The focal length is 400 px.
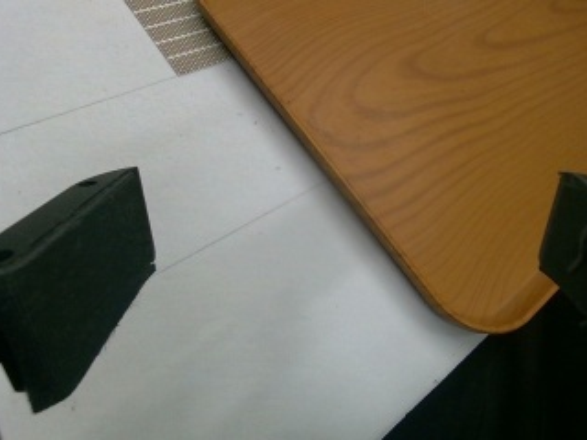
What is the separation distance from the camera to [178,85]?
0.214m

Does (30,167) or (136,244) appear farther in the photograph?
(30,167)

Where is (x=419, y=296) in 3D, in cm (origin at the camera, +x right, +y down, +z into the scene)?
(6.0, 3.6, 18.7)

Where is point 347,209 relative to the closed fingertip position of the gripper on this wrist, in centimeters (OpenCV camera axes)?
(1.6, -0.1, 9.4)

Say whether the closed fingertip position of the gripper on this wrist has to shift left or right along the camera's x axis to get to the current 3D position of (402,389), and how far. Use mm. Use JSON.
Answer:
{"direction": "right", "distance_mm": 35}

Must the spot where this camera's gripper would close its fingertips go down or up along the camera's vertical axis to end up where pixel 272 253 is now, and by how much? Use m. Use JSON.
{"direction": "down", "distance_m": 0.020}

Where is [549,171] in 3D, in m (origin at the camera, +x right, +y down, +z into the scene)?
(0.156, -0.030, 0.232)

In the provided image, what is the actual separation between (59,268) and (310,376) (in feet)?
0.395

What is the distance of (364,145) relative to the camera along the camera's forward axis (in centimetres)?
21.5

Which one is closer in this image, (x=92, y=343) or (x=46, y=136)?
(x=92, y=343)

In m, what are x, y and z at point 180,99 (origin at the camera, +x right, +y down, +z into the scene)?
(-0.058, -0.062, 0.210)

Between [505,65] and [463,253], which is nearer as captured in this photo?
[463,253]

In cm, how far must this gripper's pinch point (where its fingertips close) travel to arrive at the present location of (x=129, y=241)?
5.2

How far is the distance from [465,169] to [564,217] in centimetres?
15.0

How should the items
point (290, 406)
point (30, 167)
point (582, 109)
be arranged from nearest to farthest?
point (290, 406) < point (30, 167) < point (582, 109)

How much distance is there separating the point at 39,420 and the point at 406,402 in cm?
13.7

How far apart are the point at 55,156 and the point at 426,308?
18.3 cm

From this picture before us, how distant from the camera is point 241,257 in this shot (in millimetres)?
179

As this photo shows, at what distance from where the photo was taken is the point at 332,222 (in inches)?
7.71

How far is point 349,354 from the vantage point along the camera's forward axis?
0.553 feet

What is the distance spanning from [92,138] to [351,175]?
0.125m

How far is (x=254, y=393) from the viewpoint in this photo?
0.510 ft

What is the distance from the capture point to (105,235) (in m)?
0.076

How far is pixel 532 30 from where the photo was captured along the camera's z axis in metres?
0.290

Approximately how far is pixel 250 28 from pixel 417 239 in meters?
0.156

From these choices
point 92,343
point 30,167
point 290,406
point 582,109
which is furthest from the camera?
point 582,109

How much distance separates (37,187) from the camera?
17.6cm
